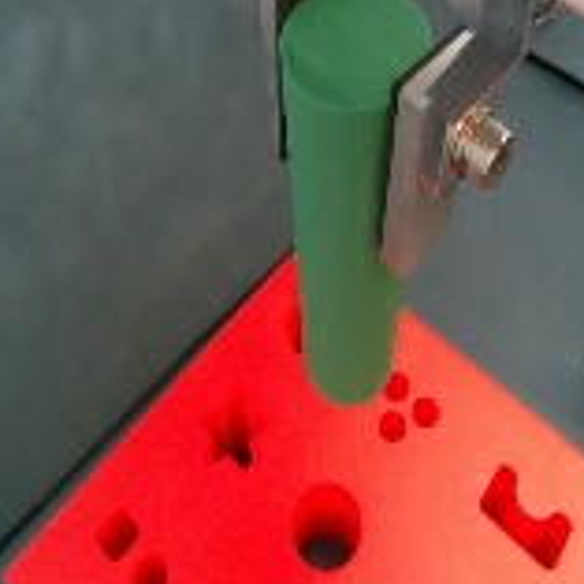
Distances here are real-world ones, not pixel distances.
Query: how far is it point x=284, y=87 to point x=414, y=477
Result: 21.4 cm
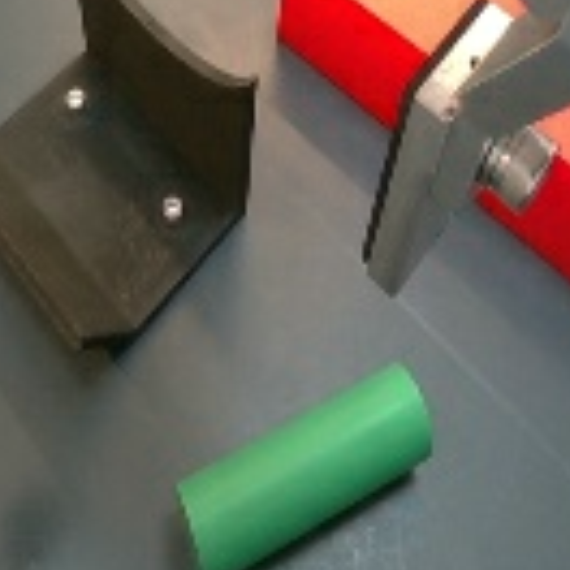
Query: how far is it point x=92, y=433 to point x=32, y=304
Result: 5.8 cm
